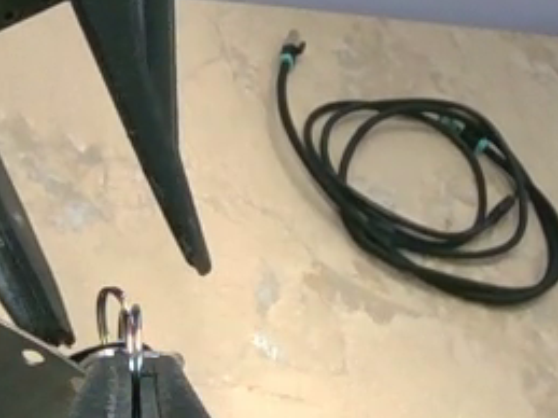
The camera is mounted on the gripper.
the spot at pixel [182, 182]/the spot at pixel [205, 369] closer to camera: spot at pixel [182, 182]
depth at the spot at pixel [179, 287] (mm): 540
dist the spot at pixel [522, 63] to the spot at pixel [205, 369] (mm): 460
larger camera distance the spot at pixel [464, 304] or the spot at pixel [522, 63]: spot at pixel [522, 63]
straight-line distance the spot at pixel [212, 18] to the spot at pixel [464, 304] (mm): 293
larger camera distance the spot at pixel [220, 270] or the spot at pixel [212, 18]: spot at pixel [212, 18]
